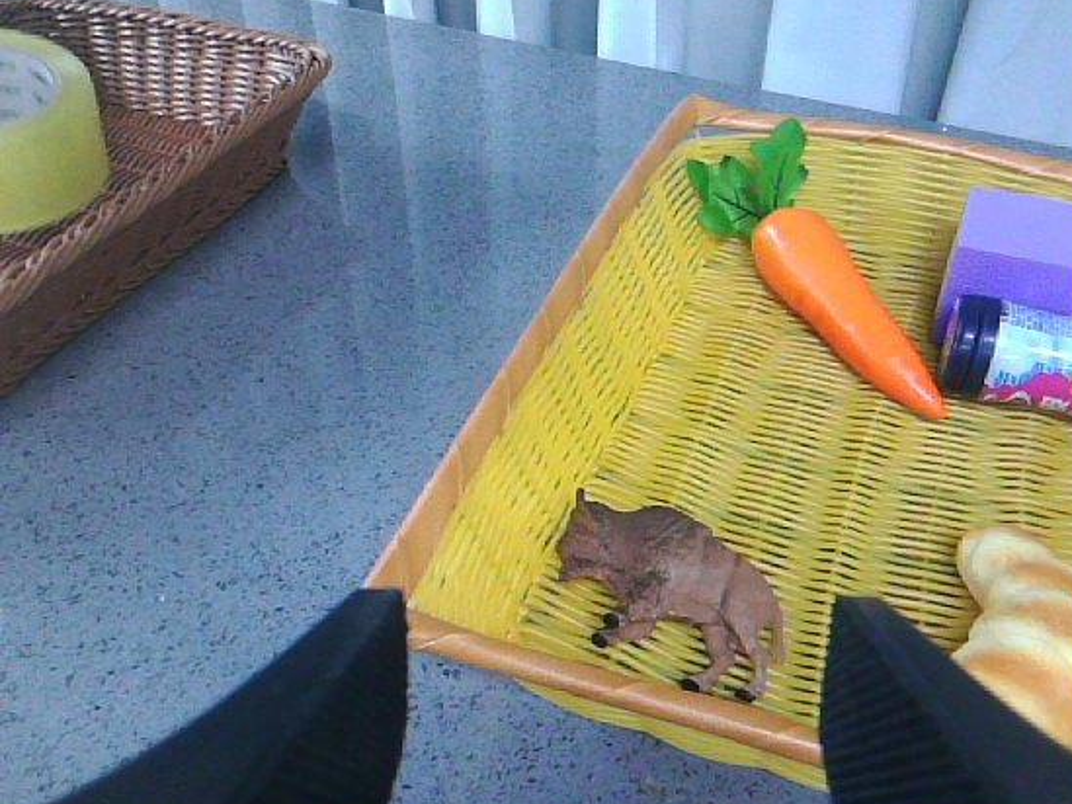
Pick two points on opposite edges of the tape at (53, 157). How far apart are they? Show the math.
Real span ≈ 9.3 cm
Edge pixels: (54, 45), (54, 221)
Apparent span = 221 − 45 = 176 px
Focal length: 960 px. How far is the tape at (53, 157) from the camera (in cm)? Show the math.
Depth = focal length × real span ÷ apparent span = 960 × 9.3 ÷ 176 = 50.7 cm
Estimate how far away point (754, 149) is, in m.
0.533
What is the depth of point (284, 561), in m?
0.383
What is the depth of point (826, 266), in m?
0.484
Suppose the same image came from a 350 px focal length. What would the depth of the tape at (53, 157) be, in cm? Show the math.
Depth = focal length × real span ÷ apparent span = 350 × 9.3 ÷ 176 = 18.5 cm
